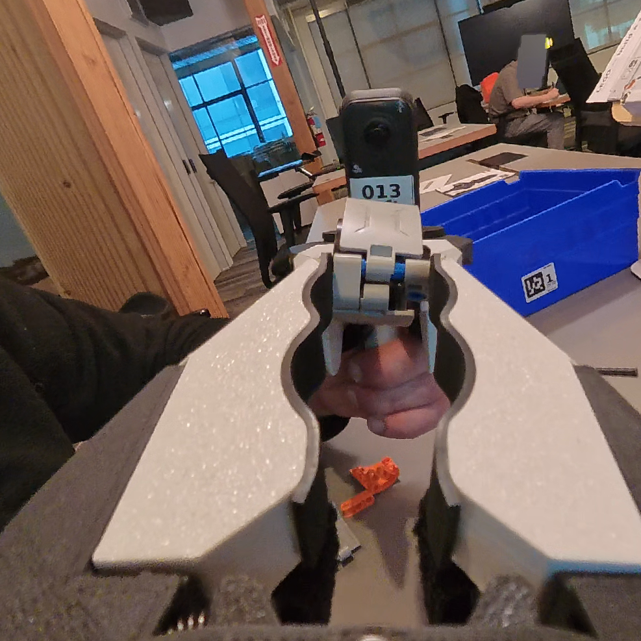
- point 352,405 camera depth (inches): 11
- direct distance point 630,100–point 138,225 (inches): 26
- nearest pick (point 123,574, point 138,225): point 123,574
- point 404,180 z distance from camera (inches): 12
